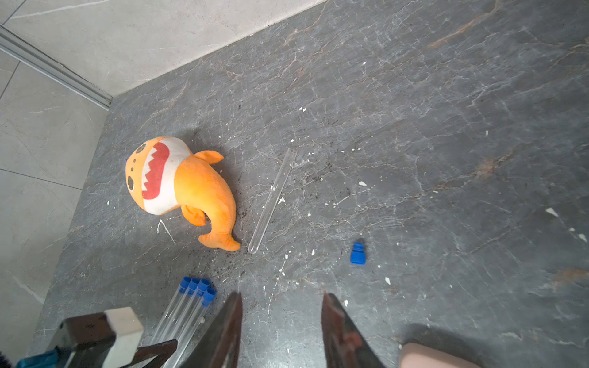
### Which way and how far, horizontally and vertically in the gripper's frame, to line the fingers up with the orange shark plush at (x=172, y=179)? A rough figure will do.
It's 16 cm left and 4 cm down.

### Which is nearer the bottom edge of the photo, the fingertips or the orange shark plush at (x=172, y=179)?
The fingertips are nearer the bottom of the photo than the orange shark plush at (x=172, y=179).

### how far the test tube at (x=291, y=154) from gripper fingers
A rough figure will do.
That's about 24 cm.

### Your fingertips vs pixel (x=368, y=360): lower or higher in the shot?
In the shot, the fingertips appear higher than pixel (x=368, y=360).

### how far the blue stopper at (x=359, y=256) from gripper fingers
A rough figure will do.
That's about 16 cm.

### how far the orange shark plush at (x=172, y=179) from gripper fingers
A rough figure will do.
That's about 26 cm.

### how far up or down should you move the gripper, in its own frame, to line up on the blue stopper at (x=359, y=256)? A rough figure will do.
It's 8 cm down.

